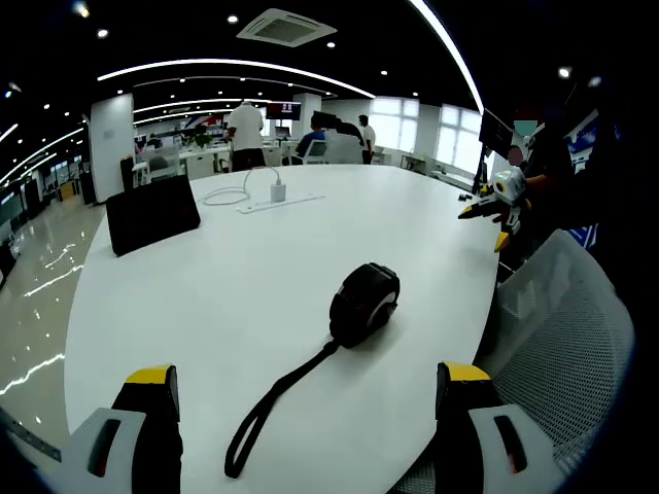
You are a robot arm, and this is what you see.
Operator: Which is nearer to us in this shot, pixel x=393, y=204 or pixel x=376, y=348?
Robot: pixel x=376, y=348
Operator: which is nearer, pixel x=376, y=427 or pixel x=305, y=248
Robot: pixel x=376, y=427
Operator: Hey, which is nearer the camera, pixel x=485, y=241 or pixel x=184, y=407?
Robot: pixel x=184, y=407
